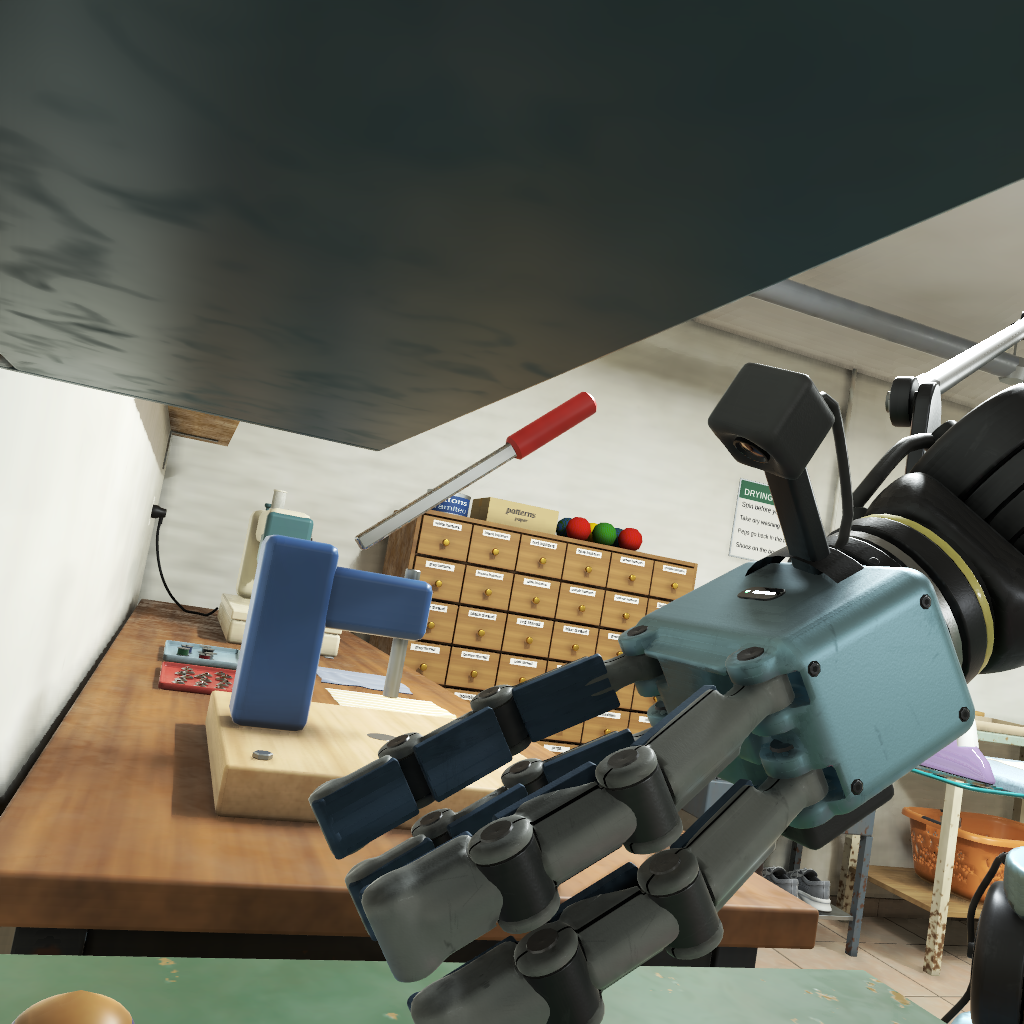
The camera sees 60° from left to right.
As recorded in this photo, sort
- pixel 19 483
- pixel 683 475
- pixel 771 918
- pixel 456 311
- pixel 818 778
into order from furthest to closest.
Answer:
pixel 683 475 > pixel 771 918 > pixel 19 483 > pixel 818 778 > pixel 456 311

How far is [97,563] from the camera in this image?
1072 mm

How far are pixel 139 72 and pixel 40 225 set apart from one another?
0.270ft

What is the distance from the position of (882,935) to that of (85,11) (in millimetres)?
4007

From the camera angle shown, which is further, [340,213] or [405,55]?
[340,213]

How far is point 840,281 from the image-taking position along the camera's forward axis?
9.171ft

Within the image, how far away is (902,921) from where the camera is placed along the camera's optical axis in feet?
11.932

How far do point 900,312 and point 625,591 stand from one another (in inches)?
52.09

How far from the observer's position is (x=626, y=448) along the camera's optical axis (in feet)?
10.783

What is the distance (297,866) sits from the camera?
58.9 centimetres

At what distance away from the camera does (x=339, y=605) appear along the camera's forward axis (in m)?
0.842

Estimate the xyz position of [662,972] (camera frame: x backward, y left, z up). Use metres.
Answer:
(-0.519, -0.089, -0.272)

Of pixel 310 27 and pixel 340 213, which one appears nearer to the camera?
pixel 310 27

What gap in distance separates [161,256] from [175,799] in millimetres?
608

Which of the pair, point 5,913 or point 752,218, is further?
point 5,913

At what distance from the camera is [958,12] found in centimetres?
7.7

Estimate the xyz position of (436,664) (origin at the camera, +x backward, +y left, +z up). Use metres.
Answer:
(-2.636, 0.226, -0.457)

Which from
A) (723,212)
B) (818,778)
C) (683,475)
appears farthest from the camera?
(683,475)

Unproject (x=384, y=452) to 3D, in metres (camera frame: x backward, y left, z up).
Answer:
(-2.965, 0.430, 0.201)

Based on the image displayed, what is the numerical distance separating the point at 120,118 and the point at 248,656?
28.90 inches

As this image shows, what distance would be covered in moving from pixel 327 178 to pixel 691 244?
0.056 meters

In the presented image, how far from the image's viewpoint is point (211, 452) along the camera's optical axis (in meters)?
2.772

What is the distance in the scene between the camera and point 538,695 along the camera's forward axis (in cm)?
28.9
